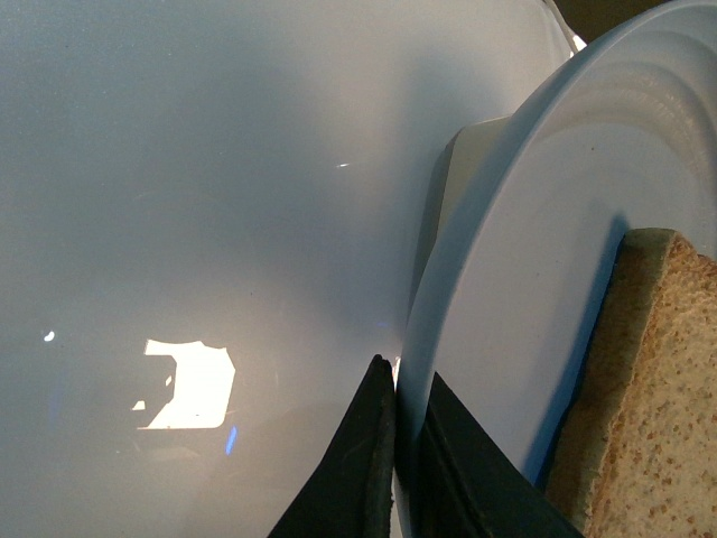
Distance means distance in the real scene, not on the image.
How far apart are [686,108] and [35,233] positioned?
312mm

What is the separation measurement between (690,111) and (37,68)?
314 mm

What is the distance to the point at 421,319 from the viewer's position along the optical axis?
87 millimetres

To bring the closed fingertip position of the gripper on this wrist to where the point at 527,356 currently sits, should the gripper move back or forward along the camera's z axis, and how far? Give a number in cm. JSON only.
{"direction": "forward", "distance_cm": 2.5}

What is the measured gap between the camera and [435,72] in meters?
0.422

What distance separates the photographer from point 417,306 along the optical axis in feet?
0.292

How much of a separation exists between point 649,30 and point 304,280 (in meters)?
0.278

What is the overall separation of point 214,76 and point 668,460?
326mm

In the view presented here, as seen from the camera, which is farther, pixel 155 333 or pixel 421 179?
pixel 421 179

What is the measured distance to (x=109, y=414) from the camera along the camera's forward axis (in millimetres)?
279

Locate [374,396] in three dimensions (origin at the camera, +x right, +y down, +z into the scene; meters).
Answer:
(0.003, 0.022, 0.083)

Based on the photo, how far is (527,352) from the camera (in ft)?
0.416

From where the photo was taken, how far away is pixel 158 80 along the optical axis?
0.288 m

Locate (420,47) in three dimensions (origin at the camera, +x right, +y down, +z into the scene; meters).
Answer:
(0.058, -0.211, 0.413)

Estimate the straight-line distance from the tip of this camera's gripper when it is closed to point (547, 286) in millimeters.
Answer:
56

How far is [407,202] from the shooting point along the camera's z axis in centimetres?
41.2

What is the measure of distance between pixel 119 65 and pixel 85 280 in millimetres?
134

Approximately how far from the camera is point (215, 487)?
0.322m

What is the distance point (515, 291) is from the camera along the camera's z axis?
0.121m

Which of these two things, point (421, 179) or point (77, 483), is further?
point (421, 179)

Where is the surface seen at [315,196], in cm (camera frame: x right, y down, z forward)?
(-3.4, -6.3, 36.0)

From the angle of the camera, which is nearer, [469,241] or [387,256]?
[469,241]

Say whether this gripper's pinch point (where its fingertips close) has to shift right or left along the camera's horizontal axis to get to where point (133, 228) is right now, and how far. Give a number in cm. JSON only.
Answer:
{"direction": "left", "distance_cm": 15.1}

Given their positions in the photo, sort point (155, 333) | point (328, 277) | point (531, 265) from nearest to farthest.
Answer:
point (531, 265)
point (155, 333)
point (328, 277)

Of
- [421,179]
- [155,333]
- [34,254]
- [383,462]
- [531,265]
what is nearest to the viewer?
[383,462]

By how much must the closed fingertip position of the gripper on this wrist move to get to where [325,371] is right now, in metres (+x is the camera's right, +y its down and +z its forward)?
(-0.036, 0.059, 0.271)

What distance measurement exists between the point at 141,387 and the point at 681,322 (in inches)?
11.47
